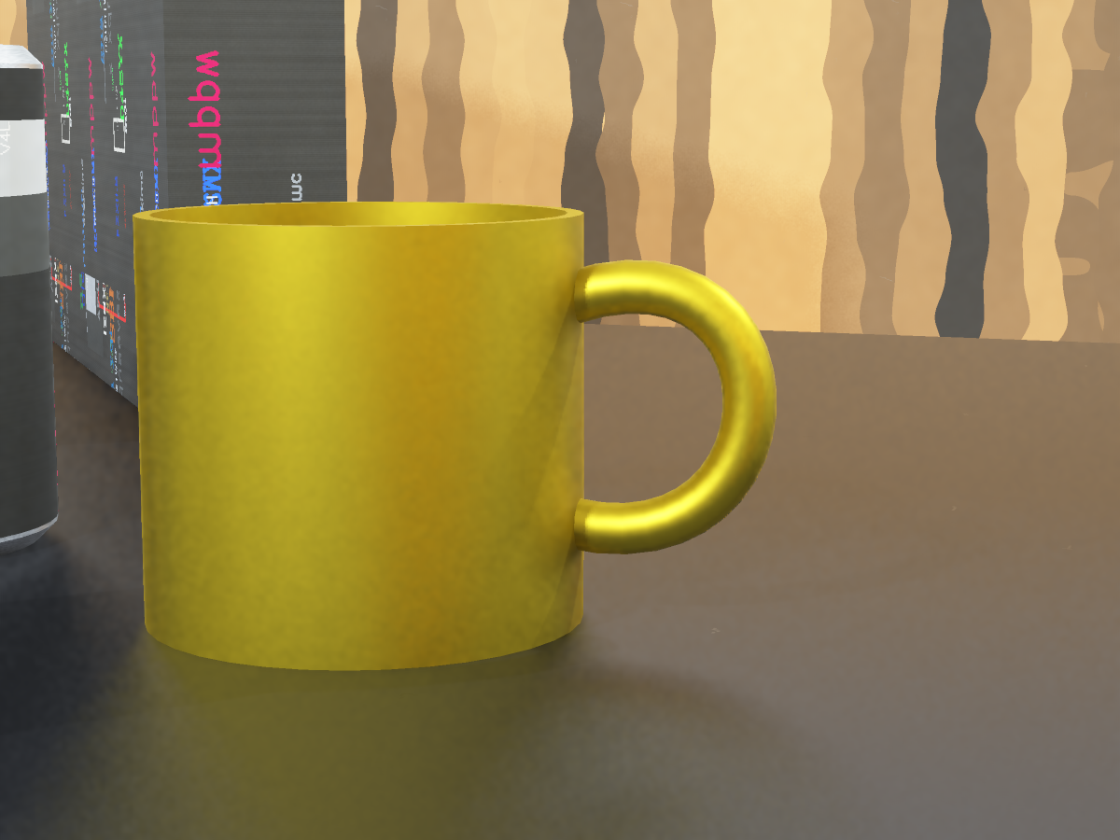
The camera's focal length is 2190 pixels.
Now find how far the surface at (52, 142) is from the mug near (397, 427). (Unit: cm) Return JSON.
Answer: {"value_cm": 51.1}
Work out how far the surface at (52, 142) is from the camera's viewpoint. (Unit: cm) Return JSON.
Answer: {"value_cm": 84.8}
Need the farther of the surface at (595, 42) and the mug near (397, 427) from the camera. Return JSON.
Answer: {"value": "surface at (595, 42)"}
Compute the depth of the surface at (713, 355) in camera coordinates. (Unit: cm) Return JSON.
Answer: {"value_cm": 40.4}
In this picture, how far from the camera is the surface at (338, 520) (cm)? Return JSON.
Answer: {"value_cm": 38.0}
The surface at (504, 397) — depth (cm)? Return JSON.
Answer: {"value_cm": 38.7}
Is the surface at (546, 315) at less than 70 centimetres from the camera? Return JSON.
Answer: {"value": true}
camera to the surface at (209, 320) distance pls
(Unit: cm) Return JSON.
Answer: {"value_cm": 38.2}
